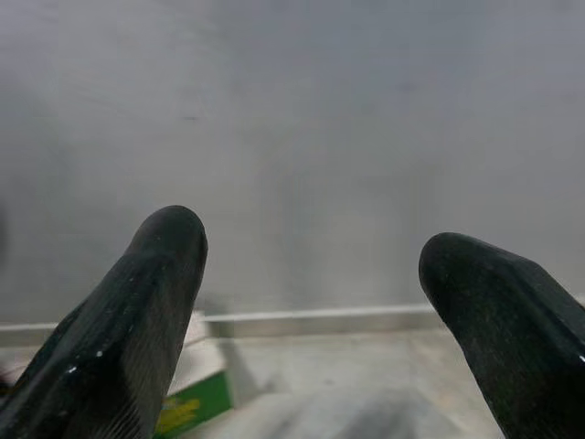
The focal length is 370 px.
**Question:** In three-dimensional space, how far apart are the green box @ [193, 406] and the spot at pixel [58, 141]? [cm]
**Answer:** 63.4 cm

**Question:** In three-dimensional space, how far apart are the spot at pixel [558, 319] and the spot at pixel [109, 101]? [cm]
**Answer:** 84.3 cm

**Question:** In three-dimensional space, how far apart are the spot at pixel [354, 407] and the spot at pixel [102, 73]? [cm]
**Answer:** 91.0 cm

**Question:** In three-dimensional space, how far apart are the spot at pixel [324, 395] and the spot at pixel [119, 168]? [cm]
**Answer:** 70.6 cm

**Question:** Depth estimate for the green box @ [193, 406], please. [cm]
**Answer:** 80.9 cm

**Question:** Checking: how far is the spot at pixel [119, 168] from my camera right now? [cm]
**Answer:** 78.9 cm

